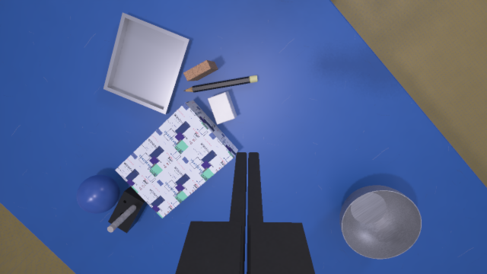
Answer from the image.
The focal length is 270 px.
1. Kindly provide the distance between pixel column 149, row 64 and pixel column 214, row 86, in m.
~0.114 m
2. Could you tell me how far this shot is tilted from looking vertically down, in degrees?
~14°
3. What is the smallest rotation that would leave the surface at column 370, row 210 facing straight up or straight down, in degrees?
~0°
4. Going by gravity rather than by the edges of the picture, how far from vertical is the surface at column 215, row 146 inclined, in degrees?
~90°
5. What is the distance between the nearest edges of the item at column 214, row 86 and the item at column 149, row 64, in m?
~0.013 m
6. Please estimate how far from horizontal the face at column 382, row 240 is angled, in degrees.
~62°
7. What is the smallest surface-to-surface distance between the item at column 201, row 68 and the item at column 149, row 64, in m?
~0.019 m
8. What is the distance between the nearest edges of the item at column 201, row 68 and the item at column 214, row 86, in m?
~0.007 m
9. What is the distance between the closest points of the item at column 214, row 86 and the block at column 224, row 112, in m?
~0.007 m
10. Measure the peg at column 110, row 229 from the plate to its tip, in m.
~0.068 m
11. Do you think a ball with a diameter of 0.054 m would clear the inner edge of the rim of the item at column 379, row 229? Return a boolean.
true
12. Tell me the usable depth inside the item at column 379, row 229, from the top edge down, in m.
~0.055 m
